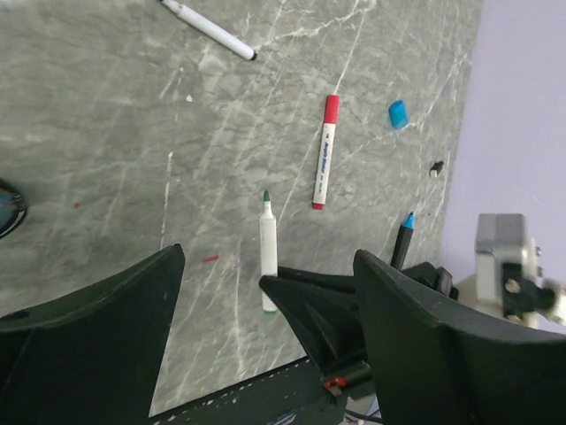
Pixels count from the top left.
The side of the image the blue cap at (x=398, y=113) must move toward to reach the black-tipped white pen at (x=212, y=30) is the left.
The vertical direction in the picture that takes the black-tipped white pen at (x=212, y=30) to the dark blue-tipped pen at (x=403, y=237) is down.
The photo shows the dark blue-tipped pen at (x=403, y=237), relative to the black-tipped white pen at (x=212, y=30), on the right.
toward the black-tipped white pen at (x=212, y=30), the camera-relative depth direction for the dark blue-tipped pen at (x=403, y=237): closer
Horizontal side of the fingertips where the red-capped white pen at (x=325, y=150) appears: right
